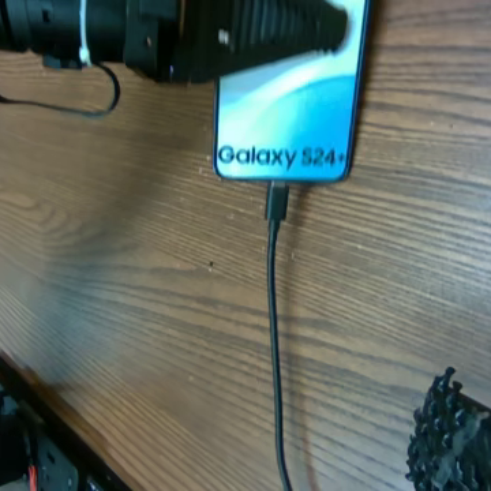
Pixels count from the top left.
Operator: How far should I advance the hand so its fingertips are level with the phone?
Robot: about 6.8 inches
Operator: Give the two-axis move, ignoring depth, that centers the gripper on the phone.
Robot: right by 1.6 inches / up by 1.6 inches
